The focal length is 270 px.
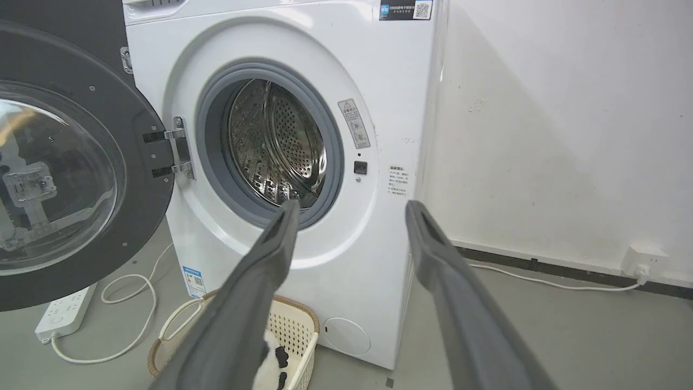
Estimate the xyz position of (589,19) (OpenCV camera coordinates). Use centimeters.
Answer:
(62.6, -44.3, 64.3)

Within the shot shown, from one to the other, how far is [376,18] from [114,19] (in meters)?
1.199

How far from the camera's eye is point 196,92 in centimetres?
52.4

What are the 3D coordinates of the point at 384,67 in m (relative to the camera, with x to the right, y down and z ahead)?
(0.054, -0.172, 0.368)

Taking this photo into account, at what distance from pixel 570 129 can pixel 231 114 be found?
0.913m

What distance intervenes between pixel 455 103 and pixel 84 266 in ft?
3.284

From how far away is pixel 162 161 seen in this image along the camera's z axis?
0.548 metres

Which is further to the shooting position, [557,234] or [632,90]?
[557,234]

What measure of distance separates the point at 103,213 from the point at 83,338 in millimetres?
450

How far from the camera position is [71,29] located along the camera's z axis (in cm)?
86.1

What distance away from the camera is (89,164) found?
45.4 cm

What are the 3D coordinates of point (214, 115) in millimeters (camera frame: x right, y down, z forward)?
(-274, -161, 554)

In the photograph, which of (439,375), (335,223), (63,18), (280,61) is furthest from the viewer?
(63,18)

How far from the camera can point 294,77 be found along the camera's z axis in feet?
1.432

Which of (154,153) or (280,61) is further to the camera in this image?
(154,153)

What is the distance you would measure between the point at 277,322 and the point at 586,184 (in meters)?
0.955

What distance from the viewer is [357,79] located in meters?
0.386

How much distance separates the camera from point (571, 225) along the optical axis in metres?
0.826

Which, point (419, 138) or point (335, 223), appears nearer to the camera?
point (419, 138)

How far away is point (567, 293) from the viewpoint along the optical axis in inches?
32.27

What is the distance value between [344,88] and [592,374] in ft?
2.751

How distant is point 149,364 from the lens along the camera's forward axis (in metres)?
0.452

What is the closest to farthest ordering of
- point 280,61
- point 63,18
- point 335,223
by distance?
point 280,61
point 335,223
point 63,18
